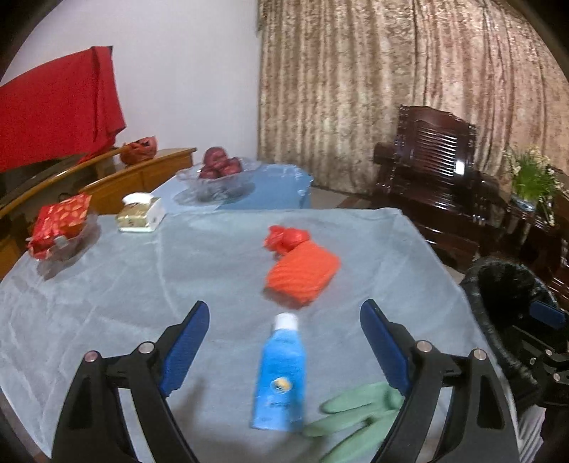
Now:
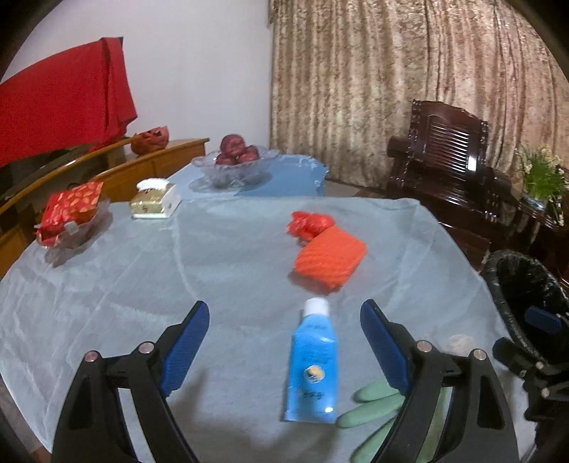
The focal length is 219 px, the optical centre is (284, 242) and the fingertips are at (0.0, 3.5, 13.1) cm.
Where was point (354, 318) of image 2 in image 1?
[326, 330]
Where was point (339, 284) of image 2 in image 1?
[309, 299]
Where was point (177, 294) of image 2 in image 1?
[159, 307]
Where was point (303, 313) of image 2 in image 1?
[274, 328]
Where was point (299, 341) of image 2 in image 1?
[269, 354]
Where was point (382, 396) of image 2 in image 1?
[349, 408]
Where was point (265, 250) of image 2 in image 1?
[243, 264]
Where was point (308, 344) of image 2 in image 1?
[277, 357]
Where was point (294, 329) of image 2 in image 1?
[264, 343]
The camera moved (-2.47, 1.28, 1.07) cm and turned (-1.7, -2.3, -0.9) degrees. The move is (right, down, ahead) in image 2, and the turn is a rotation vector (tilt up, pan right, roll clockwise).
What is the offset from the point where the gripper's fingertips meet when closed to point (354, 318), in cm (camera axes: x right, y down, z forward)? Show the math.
In image 1: (326, 330)
Lens distortion: too large to triangulate
Estimated depth: about 23.6 cm
Right of the camera: about 8.2 cm
Down from the camera: about 8.9 cm
Offset = (right, down, depth) - fingertips = (8.2, 8.9, 23.6) - (0.0, 3.5, 13.1) = (8.2, 5.4, 10.5) cm
If I closed now, would that point be between the fingertips? no
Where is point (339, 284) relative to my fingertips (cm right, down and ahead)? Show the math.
In image 1: (309, 299)
Lens distortion: small
Corrected for the turn = (309, 299) rotated by (1.7, 2.3, 0.9) degrees = (317, 293)
Parallax in x = 317 - 339 = -22 px
Pixels from centre = 317 - 284 = 33 px
Depth = (focal length * move right - pixels from centre * move ahead) / parallax = (219 * (-2.47) - 33 * 1.07) / (-22) = (-540.93 - 35.31) / (-22) = -576.24 / (-22) = 26.2 cm
Right of the camera: about 6.8 cm
Down from the camera: about 5.2 cm
Offset = (right, down, depth) - fingertips = (6.8, 5.2, 26.2) - (0.0, 3.5, 13.1) = (6.8, 1.7, 13.1) cm
If I closed now, would that point be between the fingertips? no
